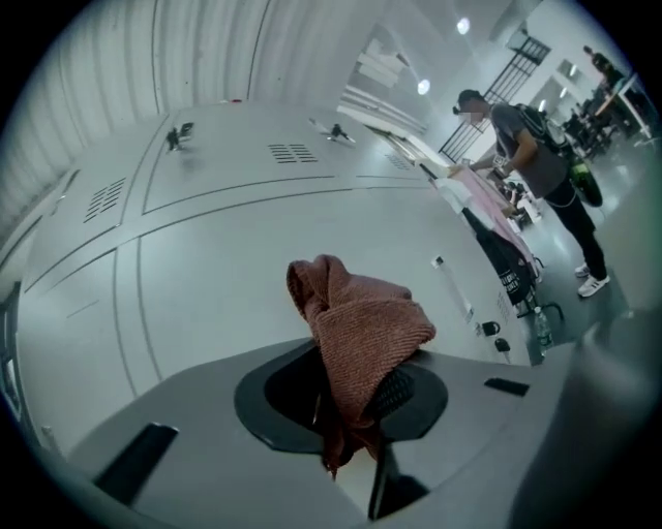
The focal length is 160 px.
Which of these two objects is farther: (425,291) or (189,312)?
(425,291)

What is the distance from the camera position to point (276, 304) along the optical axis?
0.114 metres

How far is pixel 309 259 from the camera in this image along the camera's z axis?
140 millimetres

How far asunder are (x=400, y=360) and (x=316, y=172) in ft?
0.780

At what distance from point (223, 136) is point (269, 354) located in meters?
0.323

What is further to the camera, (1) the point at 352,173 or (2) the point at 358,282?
(1) the point at 352,173

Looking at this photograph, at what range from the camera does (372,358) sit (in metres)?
0.071

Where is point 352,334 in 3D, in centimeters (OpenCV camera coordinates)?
(1.0, 3.7, 7.8)

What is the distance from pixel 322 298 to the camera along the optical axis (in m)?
0.104

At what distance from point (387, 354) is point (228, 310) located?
10.9cm

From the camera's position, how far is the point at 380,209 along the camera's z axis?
0.705 feet

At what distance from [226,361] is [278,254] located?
0.091 metres

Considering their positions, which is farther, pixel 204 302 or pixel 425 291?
pixel 425 291

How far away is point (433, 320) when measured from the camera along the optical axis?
0.519 ft

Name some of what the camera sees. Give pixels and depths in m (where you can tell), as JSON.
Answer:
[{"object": "bunched cloth", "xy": [356, 329], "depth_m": 0.078}, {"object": "pale door", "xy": [206, 270], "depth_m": 0.105}, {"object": "person", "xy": [533, 170]}]

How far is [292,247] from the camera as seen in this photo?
0.459ft

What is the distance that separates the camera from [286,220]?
15.1cm

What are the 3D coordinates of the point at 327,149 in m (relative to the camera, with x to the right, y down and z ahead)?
(-0.009, -0.219, 0.259)
